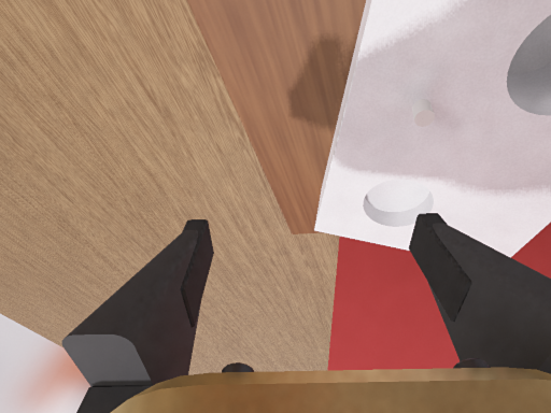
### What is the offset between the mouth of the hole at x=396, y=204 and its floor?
Approx. 0.5 in

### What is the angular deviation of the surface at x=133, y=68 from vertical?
Approx. 90°

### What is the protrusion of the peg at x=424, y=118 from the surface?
Approx. 0.4 in

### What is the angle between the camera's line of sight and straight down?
Approx. 47°

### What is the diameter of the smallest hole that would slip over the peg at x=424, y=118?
Approx. 0.3 in

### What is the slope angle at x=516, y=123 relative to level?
Approx. 0°

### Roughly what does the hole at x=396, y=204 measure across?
Approx. 1.4 in

